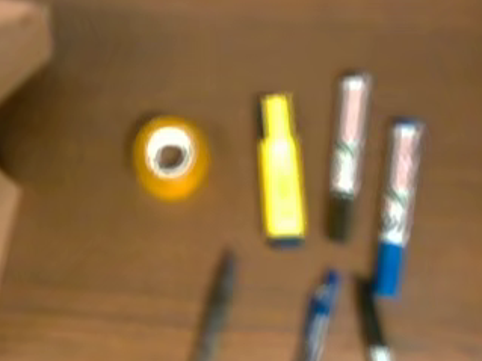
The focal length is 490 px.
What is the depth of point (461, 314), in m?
0.363
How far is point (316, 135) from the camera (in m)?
0.391
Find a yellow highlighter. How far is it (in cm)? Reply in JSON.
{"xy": [281, 166], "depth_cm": 36.5}
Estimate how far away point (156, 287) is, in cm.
35.4
